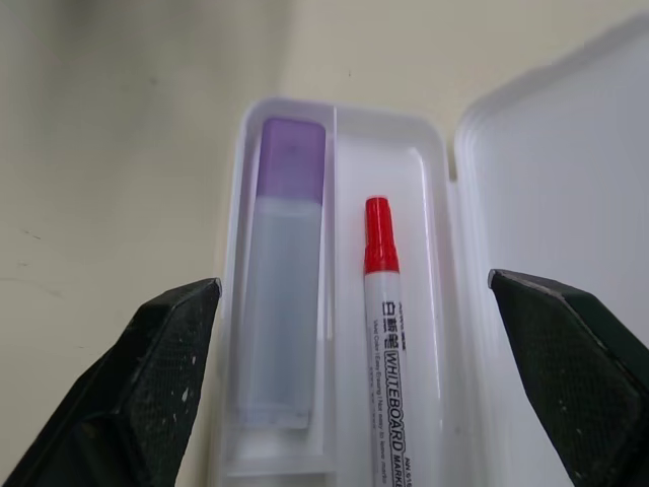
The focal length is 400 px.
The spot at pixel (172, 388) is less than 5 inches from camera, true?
yes

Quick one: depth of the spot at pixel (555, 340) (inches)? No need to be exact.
approximately 3 inches

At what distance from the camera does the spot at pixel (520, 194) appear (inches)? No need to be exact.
approximately 6 inches

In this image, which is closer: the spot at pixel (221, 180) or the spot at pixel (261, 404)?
the spot at pixel (261, 404)

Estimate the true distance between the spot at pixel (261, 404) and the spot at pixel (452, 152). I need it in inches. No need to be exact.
approximately 6 inches

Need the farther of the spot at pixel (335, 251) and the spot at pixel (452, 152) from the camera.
the spot at pixel (452, 152)

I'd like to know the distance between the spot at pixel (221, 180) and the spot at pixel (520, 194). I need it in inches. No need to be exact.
approximately 5 inches

